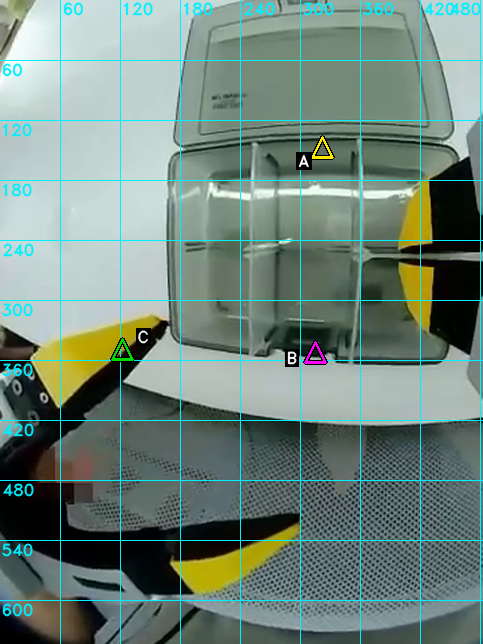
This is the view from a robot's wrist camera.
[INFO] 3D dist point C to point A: 14cm
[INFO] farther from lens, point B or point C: point B
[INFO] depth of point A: 13cm
